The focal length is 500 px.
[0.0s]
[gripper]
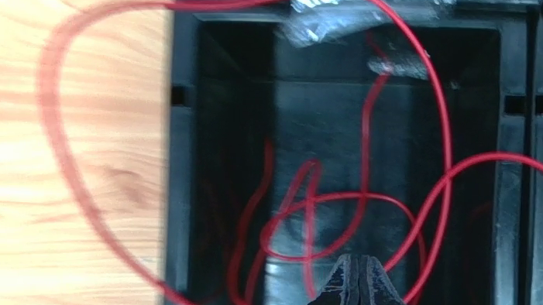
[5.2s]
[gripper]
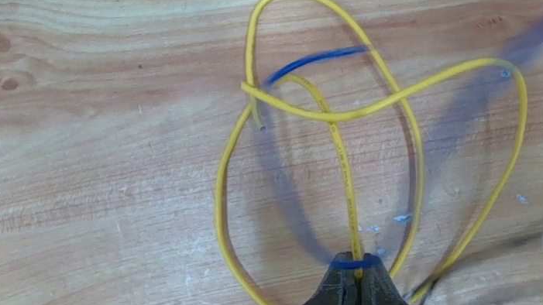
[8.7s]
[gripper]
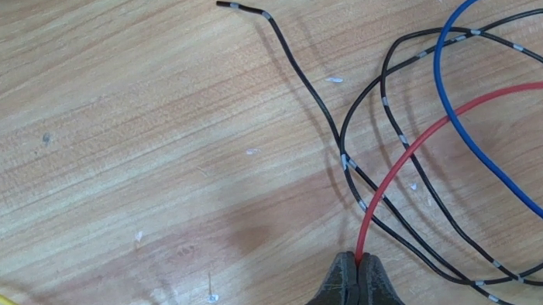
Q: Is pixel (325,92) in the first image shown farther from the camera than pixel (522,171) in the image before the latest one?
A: Yes
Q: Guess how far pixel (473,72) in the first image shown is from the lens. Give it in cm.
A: 19.0 cm
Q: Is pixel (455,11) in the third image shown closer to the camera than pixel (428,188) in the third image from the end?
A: Yes
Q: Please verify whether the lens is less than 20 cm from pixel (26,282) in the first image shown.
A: No
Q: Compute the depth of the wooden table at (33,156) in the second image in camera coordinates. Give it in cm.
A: 15.7 cm
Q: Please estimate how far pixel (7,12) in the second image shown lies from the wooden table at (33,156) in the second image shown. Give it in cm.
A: 4.0 cm
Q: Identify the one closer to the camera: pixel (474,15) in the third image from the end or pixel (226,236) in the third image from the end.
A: Pixel (474,15) in the third image from the end
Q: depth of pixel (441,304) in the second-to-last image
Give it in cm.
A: 15.1 cm
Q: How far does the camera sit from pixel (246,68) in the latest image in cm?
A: 15.6 cm
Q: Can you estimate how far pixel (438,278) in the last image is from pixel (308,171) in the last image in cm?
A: 5.2 cm
